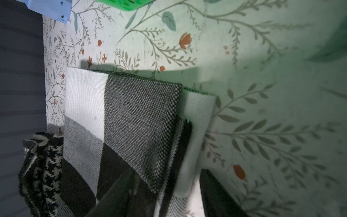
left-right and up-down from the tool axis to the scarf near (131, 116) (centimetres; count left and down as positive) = (3.6, -2.9)
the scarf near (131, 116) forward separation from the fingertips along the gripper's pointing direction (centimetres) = 3.6
